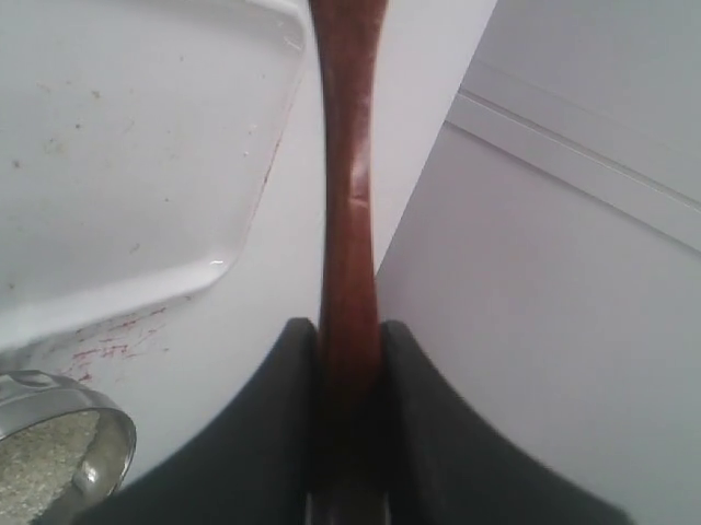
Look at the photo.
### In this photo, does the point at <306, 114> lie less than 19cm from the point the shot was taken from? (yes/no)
no

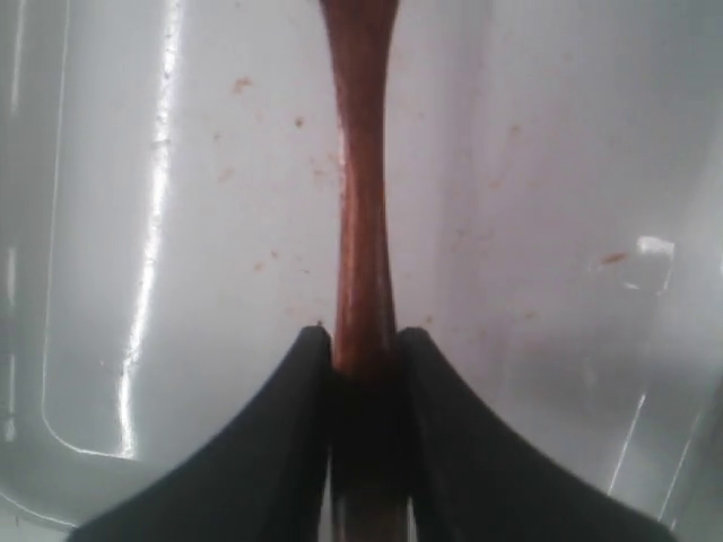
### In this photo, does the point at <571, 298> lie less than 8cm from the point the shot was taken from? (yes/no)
no

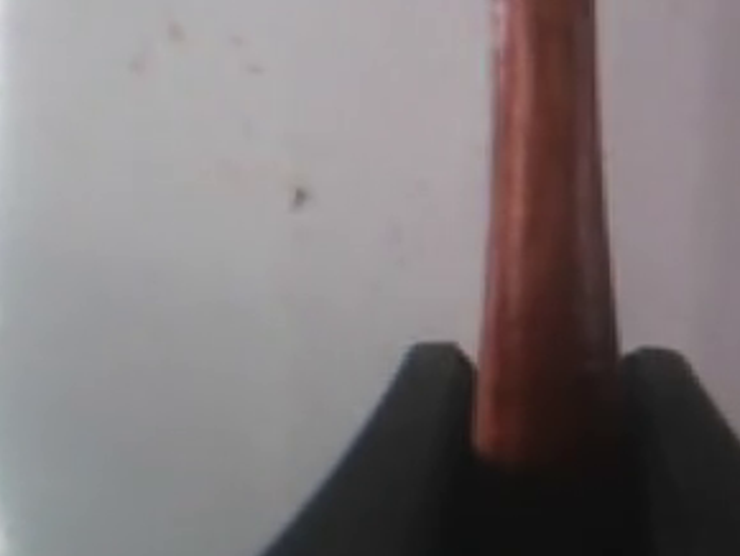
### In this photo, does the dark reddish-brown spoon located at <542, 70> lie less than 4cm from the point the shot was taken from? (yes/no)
no

